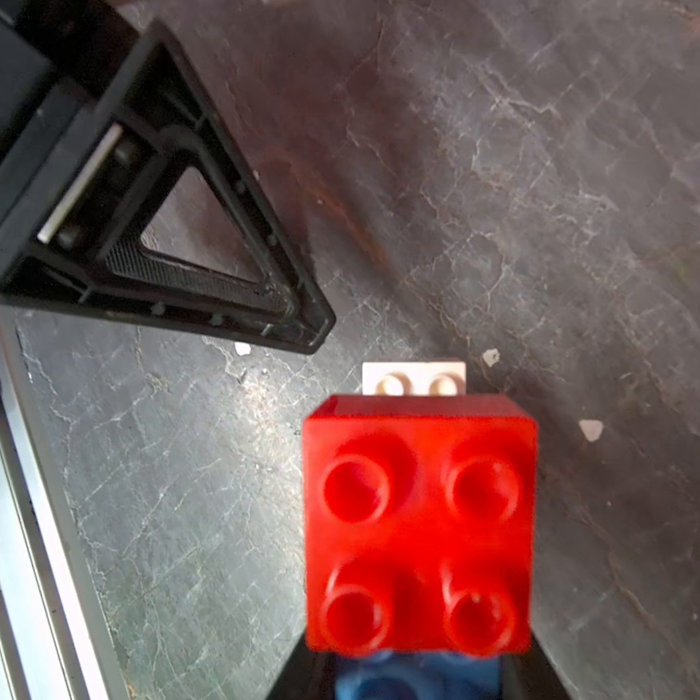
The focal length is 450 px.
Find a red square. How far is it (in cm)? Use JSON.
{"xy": [420, 471], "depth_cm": 6.1}
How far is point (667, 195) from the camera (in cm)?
18.6
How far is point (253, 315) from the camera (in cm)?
13.0
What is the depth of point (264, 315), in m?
0.132
